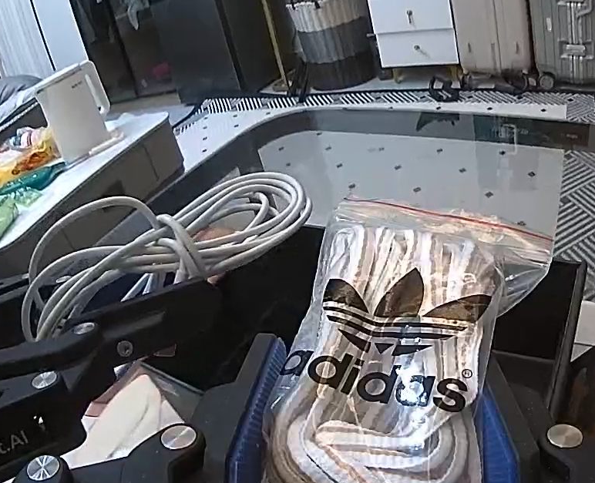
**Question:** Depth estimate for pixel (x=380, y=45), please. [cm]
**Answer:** 187.0cm

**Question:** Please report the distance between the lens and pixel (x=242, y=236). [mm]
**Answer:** 177mm

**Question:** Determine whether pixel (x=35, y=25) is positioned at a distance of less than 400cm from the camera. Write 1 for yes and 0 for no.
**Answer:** 1

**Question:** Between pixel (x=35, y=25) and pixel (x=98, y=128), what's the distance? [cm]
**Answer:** 263.8cm

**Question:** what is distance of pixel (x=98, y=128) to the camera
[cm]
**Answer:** 114.4cm

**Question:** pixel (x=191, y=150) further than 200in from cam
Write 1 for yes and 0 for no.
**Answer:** 0

